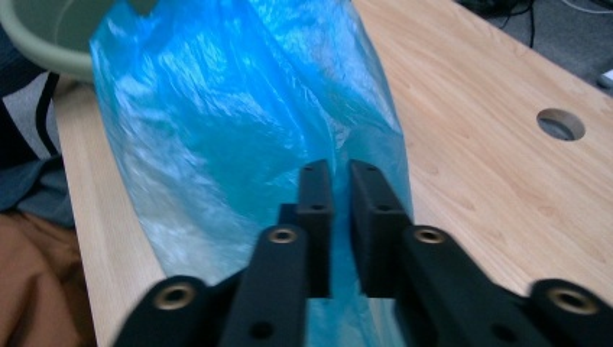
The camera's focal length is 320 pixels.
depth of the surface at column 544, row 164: 13.1 inches.
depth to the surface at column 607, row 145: 13.5 inches.
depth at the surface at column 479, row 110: 14.8 inches.
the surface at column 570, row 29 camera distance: 55.8 inches.
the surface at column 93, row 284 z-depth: 11.2 inches.
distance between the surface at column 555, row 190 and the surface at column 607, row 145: 3.7 inches.
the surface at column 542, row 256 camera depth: 11.0 inches.
